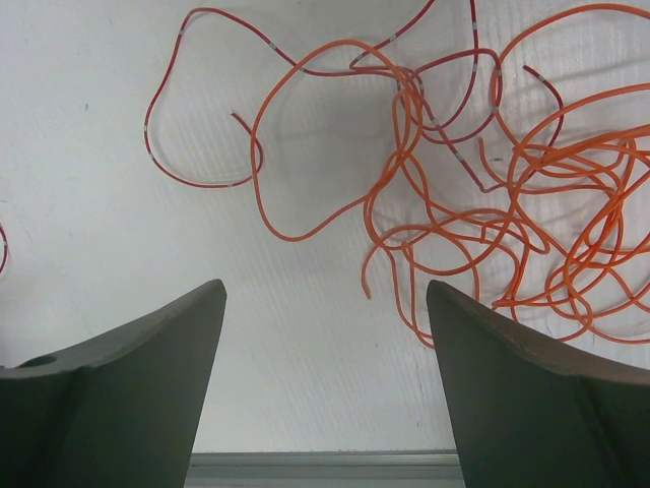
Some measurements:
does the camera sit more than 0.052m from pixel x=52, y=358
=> yes
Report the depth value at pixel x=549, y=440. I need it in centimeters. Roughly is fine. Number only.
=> 7
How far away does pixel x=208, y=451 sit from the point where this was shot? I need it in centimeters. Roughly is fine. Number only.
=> 31
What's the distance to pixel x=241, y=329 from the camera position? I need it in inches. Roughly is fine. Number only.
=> 10
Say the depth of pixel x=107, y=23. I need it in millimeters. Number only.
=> 194
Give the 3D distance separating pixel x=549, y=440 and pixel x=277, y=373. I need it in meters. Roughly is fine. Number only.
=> 0.21
